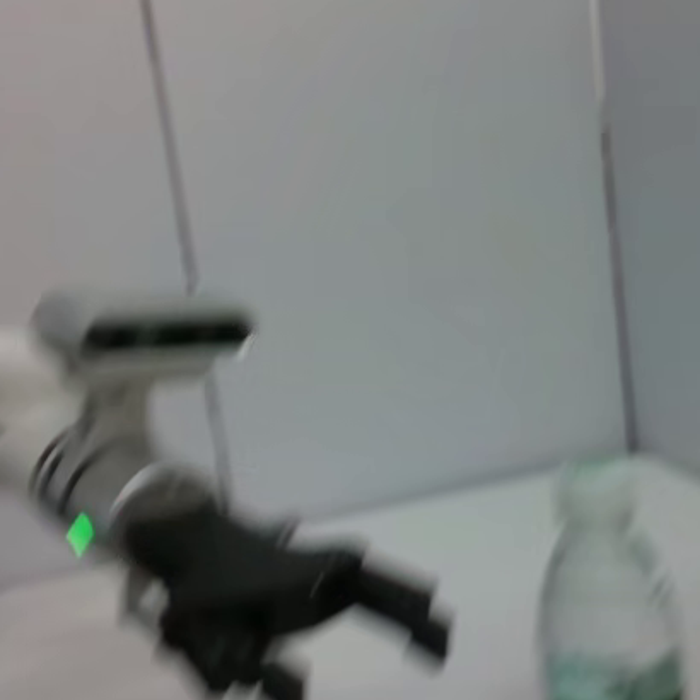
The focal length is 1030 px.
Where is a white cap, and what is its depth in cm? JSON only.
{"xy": [593, 487], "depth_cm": 42.3}
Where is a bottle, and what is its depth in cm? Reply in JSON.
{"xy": [608, 615], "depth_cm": 41.7}
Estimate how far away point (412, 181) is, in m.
0.93
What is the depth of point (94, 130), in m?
0.82
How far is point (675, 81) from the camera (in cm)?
86.2
